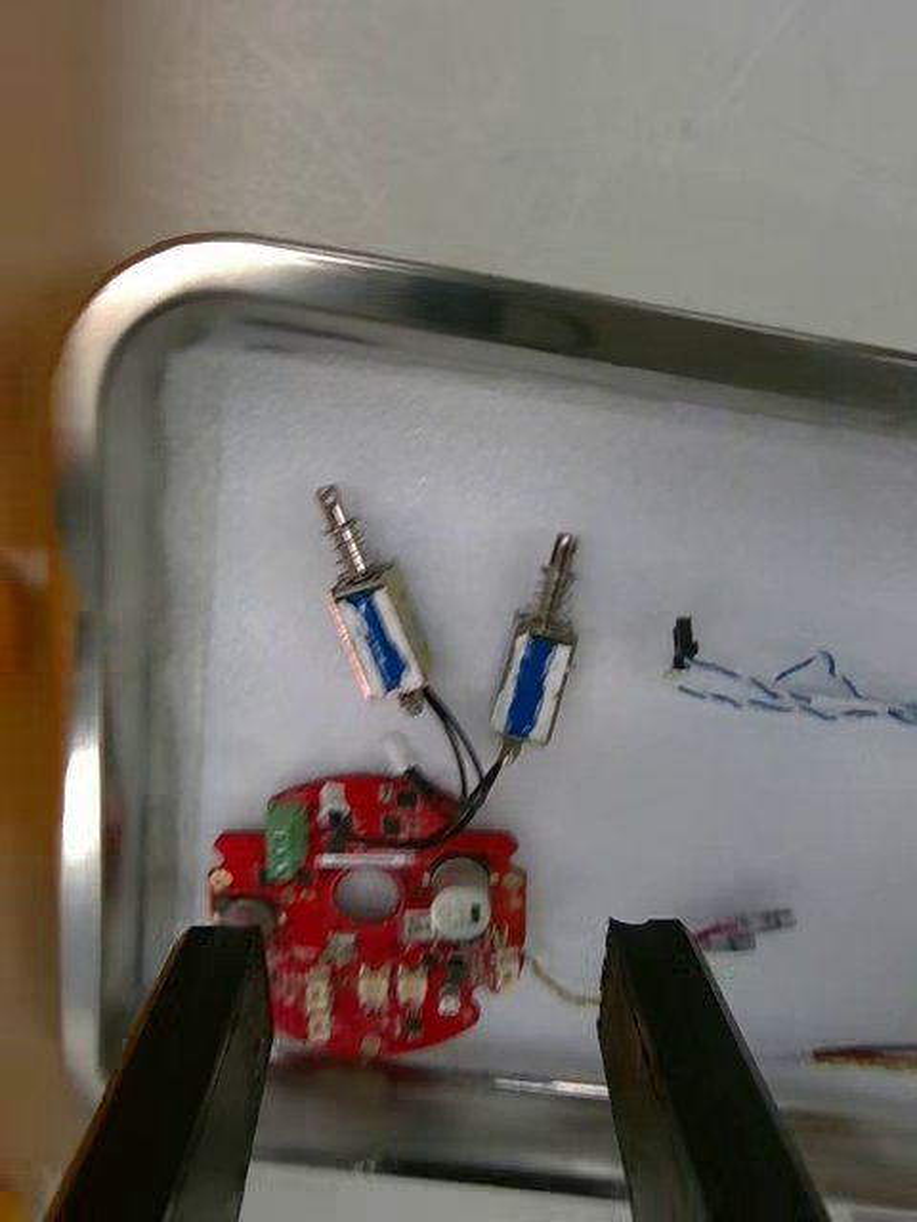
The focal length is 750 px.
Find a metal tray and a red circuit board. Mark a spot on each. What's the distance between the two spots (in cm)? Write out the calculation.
Metal tray: at (119, 871), depth ≈ 20.0 cm
Red circuit board: at (329, 978), depth ≈ 21.9 cm
Gap in the image plane ≈ 6.6 cm
Depth gap = 21.9 - 20.0 = 1.9 cm
Straight-line distance = sqrt(gap in the image plane^2 + depth gap^2) = sqrt(6.6^2 + 1.9^2) = 6.9 cm
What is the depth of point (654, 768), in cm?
21.0
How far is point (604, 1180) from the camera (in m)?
0.23
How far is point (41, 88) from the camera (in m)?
0.16
